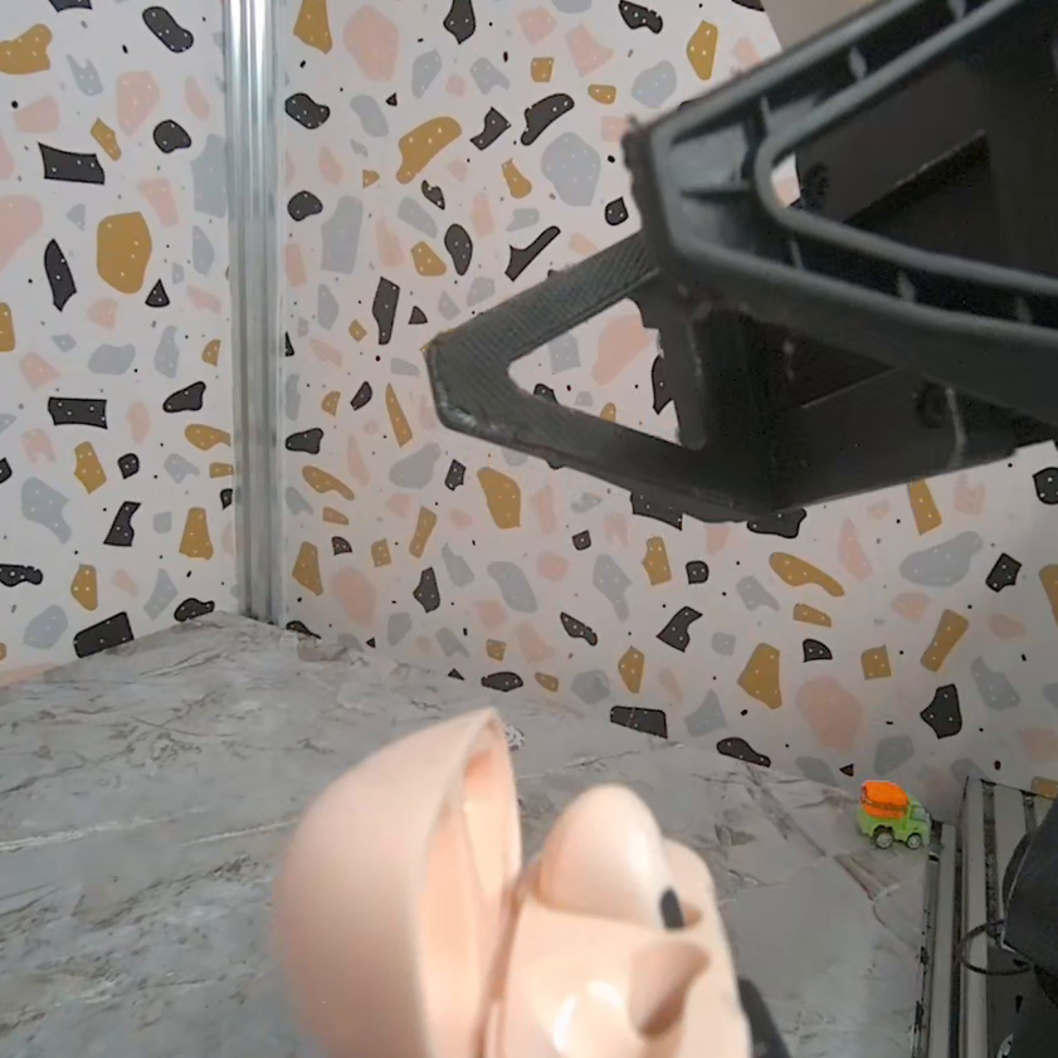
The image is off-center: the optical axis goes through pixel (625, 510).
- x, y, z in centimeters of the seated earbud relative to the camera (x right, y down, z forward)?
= (-0.1, 2.7, 8.0)
